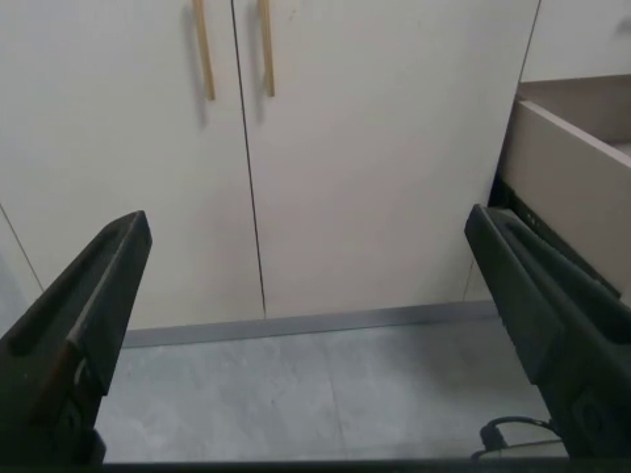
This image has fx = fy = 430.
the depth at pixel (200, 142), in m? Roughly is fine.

It's roughly 0.63 m from the lens.

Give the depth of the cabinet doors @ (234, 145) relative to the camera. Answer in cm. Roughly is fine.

The depth is 65 cm.

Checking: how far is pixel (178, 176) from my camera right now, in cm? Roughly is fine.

Around 66 cm.

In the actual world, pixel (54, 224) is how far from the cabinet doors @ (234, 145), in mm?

Around 325 mm.

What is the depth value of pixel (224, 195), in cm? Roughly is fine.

About 69 cm from the camera.

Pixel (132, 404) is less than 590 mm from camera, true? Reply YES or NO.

NO

